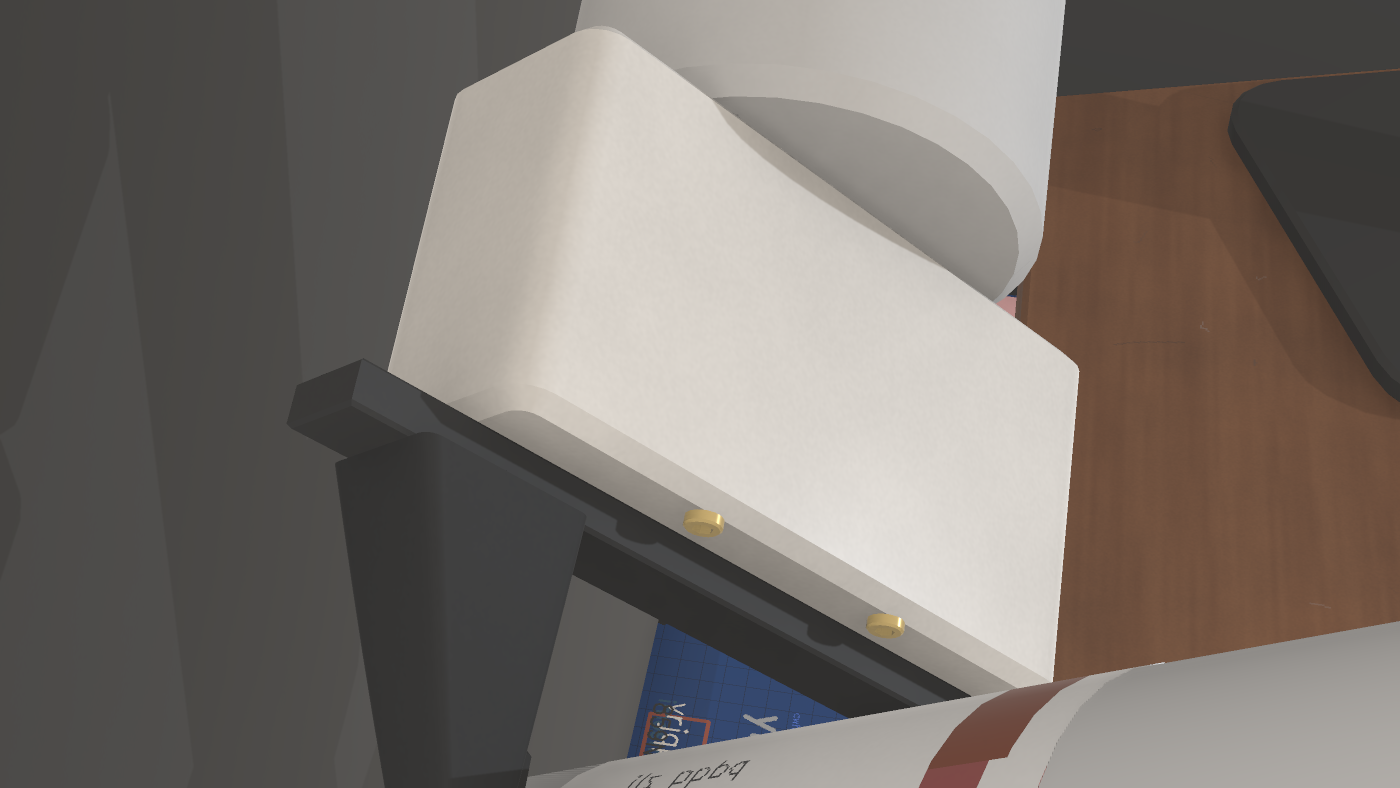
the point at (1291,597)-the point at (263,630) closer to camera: point at (263,630)
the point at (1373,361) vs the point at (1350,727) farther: point at (1373,361)
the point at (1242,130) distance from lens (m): 0.759
